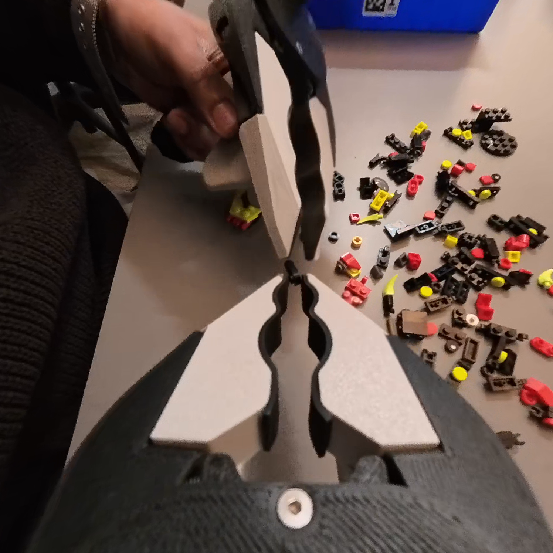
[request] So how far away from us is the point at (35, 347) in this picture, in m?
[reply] 0.158m.
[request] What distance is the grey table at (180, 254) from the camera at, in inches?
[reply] 9.1in.
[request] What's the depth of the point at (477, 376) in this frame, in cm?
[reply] 17.3cm.
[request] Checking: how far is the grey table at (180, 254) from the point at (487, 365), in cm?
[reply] 22.2cm.
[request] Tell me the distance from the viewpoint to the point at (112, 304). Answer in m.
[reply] 0.211m.
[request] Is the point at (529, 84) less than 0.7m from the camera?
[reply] Yes.
